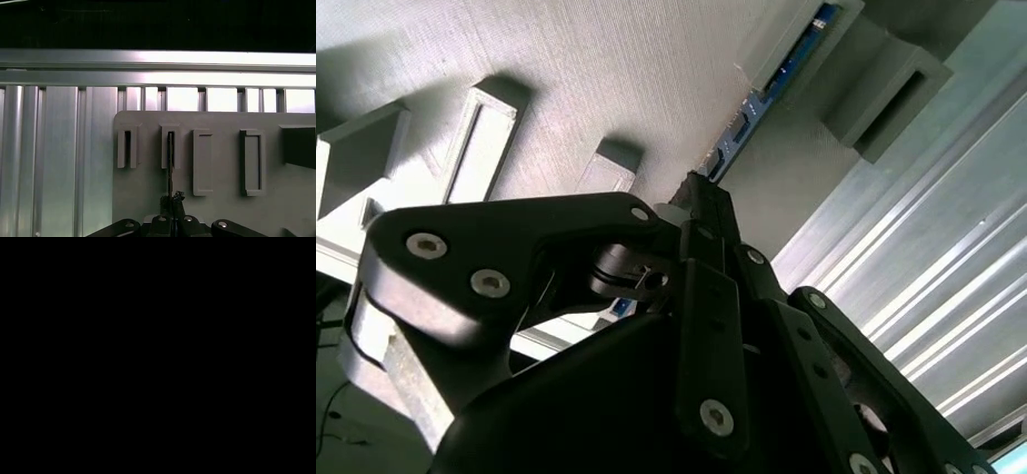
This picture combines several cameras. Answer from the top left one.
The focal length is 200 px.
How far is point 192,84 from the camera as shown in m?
0.193

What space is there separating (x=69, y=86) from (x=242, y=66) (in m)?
0.173

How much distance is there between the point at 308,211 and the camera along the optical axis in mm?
183

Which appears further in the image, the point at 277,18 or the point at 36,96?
the point at 277,18

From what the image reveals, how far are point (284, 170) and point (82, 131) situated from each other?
19.8cm

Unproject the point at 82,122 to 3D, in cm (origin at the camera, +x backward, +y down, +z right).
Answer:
(-19.0, 0.1, -7.3)

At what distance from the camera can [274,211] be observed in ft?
0.599

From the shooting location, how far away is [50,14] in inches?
38.41

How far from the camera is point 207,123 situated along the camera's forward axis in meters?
0.185

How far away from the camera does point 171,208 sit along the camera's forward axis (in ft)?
0.488

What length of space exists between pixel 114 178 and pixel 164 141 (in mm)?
59

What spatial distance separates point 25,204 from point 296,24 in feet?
4.271

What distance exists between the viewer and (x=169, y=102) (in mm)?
191

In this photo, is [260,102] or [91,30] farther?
[91,30]

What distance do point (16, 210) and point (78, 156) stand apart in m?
0.078

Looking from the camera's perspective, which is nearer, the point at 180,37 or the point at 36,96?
the point at 36,96

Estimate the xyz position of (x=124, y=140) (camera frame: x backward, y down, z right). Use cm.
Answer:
(-16.2, 1.6, -2.7)

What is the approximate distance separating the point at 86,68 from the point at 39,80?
0.048 meters

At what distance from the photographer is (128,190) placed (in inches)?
7.18

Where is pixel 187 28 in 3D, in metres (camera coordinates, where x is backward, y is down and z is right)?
(-0.977, -0.463, 0.153)

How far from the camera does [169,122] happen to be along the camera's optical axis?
18.5cm
